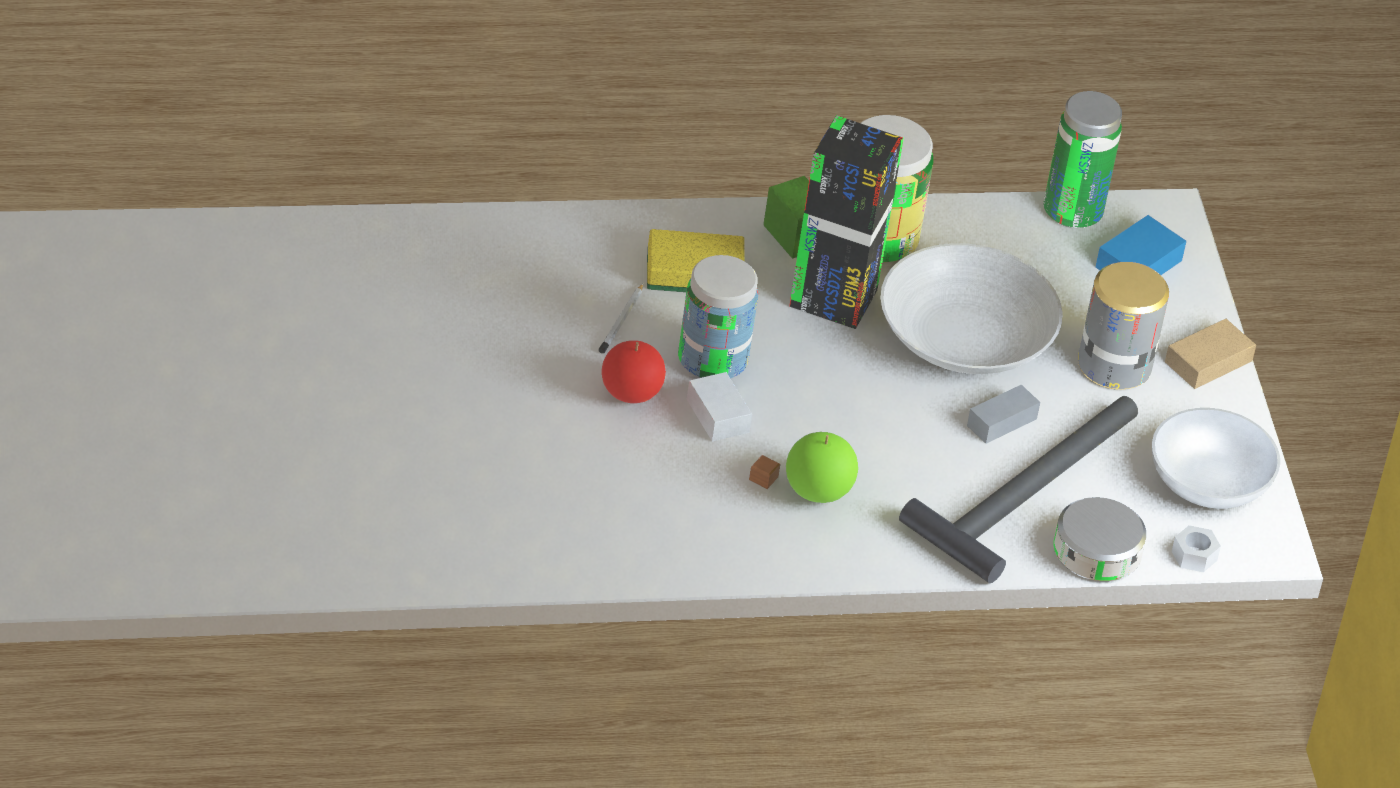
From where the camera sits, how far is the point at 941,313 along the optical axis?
499.0 cm

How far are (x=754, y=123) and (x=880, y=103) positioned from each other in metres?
0.18

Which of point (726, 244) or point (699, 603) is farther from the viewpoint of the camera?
point (726, 244)

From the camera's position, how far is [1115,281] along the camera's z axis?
4892 millimetres

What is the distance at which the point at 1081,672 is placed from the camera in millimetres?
5897

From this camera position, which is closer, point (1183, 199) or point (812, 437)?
point (812, 437)

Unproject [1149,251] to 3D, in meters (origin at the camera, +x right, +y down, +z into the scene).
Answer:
(0.452, -0.143, 5.054)

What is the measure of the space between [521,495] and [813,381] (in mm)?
337

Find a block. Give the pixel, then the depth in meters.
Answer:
(1144, 246), 5.059 meters

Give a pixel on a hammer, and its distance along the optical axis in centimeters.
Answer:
(1012, 494), 478.6 centimeters

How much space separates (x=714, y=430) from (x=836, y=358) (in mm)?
179

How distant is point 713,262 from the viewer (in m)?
4.85

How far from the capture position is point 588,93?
6.56 m

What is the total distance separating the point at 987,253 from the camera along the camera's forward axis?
501.1cm

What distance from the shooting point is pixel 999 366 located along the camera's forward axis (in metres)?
4.89

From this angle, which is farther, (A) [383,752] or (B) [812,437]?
(A) [383,752]

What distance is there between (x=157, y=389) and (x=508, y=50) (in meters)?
1.88

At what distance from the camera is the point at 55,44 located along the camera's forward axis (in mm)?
6520

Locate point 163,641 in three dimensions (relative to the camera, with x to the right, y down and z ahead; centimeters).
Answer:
(-61.7, 28.4, 578.1)
